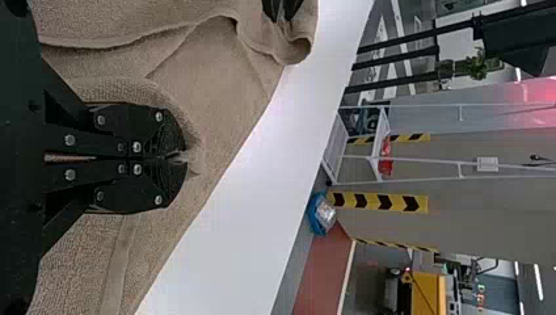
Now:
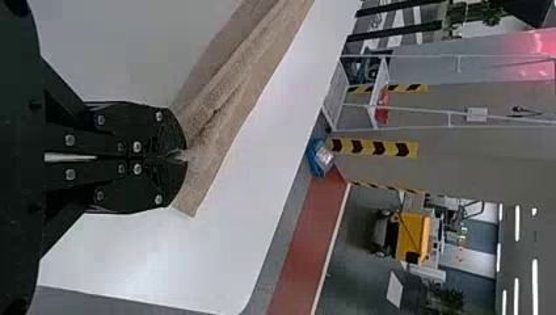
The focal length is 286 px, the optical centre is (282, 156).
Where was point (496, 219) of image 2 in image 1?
[513, 274]
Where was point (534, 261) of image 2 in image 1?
out of view
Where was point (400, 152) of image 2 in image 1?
[409, 207]
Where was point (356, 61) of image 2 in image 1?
[354, 112]
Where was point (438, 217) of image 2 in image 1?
[451, 273]
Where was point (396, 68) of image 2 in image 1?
[396, 118]
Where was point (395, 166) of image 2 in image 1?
[404, 221]
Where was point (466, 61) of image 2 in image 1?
[467, 109]
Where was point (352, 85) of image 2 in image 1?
[351, 137]
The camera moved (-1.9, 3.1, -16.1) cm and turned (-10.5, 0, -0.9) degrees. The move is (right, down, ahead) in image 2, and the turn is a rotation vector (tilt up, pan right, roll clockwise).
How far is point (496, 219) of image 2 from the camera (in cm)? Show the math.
In image 1: (513, 274)
Lens distortion: small
Without the rotation = (513, 274) rotated by (10.5, 0, 0.9) degrees = (499, 220)
Disparity in x = 499 - 496 = 3 px, too small to triangulate
Depth by eye ≈ 1184.6 cm
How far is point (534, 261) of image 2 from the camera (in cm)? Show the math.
In image 1: out of view, so can't triangulate
Depth by eye ≈ 679.1 cm
